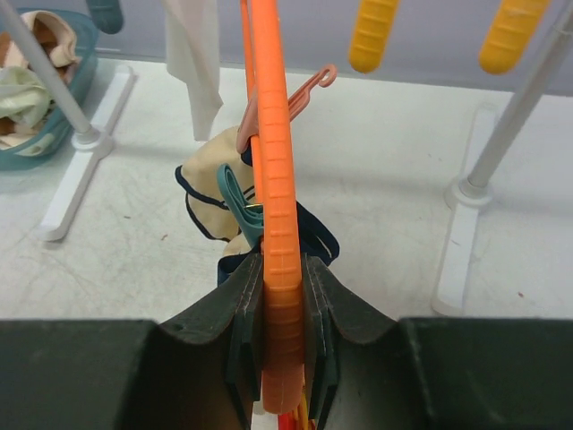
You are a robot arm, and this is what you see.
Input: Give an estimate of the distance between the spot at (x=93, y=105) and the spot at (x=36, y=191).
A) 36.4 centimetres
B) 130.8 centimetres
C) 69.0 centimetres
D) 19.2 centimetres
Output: D
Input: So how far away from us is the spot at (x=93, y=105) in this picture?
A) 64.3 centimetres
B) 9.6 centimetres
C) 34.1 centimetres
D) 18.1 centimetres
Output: A
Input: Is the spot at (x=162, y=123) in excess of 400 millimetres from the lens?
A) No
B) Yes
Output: B
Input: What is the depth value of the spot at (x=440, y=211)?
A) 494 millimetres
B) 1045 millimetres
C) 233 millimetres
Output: A
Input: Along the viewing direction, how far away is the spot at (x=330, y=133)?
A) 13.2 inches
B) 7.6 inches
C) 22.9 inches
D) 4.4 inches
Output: C
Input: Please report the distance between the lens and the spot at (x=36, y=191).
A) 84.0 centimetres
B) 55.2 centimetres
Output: B
